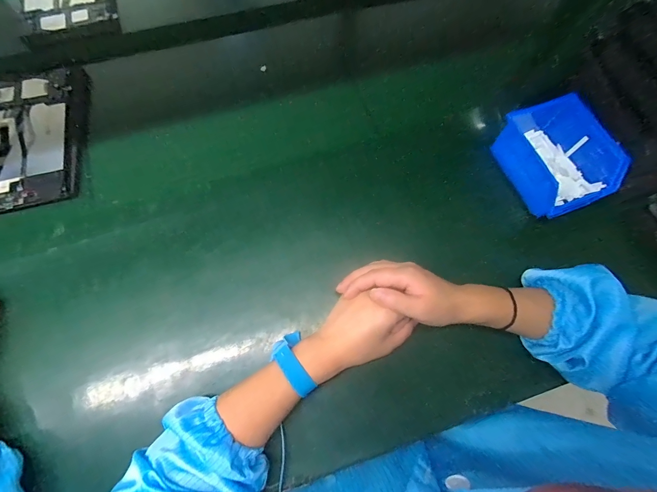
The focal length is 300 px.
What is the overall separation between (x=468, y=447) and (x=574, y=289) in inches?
7.84

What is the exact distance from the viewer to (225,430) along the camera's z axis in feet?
0.925

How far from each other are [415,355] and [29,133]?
0.640m

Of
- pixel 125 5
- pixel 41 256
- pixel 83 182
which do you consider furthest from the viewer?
pixel 125 5

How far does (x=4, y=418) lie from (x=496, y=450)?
20.64 inches

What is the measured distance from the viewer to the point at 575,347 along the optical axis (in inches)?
12.05

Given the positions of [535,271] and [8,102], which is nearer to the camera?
[535,271]

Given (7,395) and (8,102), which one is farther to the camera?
(8,102)

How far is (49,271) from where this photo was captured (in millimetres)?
380

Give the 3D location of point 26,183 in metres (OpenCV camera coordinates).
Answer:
(-0.423, -0.088, 0.417)

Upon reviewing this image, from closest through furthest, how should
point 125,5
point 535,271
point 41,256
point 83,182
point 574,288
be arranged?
point 574,288
point 535,271
point 41,256
point 83,182
point 125,5

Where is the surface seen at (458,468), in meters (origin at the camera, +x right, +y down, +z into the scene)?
(0.120, 0.206, 0.274)

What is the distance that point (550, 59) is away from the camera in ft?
1.343

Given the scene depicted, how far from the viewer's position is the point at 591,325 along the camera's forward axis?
0.973 ft

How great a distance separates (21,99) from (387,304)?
631 mm

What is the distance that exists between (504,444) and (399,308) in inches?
6.70

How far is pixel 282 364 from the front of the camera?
0.316 metres

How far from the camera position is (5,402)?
13.07 inches

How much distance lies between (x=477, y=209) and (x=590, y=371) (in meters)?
0.273

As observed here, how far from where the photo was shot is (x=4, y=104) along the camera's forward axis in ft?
1.500

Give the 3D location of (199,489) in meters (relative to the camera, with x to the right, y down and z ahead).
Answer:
(-0.114, 0.216, 0.264)

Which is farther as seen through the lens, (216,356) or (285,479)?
(216,356)

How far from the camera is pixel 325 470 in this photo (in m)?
0.318
